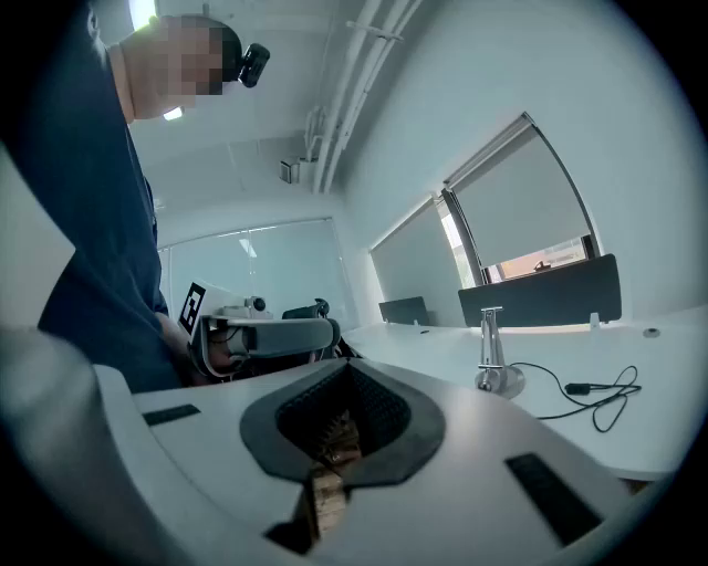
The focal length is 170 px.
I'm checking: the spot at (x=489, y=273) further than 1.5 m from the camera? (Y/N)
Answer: N
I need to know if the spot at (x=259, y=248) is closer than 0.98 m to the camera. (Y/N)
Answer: N
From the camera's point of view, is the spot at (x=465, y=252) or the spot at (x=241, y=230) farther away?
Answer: The spot at (x=241, y=230)
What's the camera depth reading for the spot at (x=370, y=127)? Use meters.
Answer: 1.51 m
